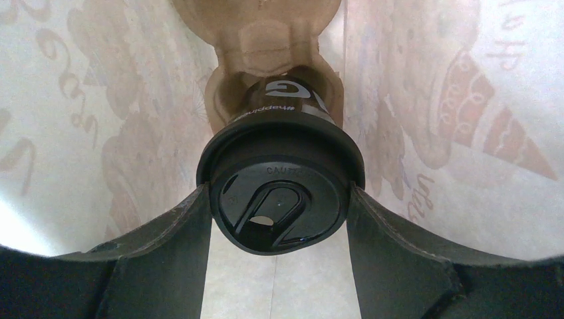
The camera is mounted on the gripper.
distant one of the surface at <309, 197>, the surface at <299, 38> ... The surface at <299, 38>
distant one of the surface at <430, 253>, the surface at <310, 107> ... The surface at <310, 107>
the surface at <296, 188> observed depth ... 13.6 centimetres
Distance (the surface at <296, 188>, the surface at <252, 181>) ... 2.1 centimetres
3D dist the surface at <310, 107> to the surface at <430, 253> ... 9.9 centimetres
the surface at <224, 186> depth value ... 13.3 centimetres
the surface at <252, 181> z-depth ... 13.5 centimetres
